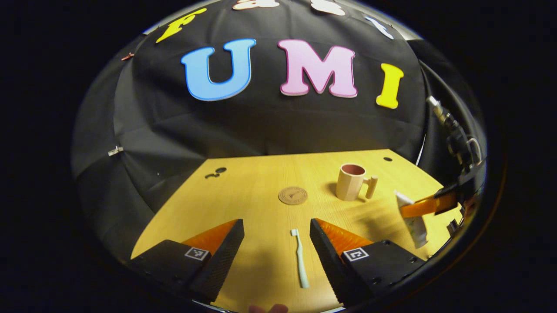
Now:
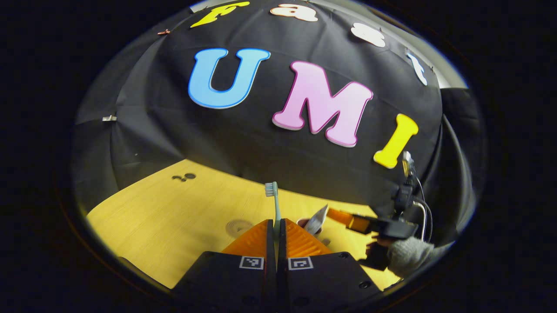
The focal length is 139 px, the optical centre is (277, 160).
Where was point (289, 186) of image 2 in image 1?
[314, 148]
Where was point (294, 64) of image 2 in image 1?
[280, 43]
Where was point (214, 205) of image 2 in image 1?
[261, 183]
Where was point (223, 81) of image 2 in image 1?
[222, 73]
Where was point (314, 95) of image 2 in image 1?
[308, 63]
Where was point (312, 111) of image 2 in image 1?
[312, 76]
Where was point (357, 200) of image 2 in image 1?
[377, 145]
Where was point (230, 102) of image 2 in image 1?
[238, 88]
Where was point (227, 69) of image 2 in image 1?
[221, 63]
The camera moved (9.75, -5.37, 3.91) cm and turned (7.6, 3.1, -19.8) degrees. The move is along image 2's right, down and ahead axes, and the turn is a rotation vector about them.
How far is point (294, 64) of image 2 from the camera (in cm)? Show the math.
In image 1: (280, 43)
Lens distortion: too large to triangulate
Depth by eye ~ 40.5 cm
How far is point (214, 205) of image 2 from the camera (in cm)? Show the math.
In image 1: (261, 183)
Lens distortion: too large to triangulate
Depth by eye ~ 42.4 cm
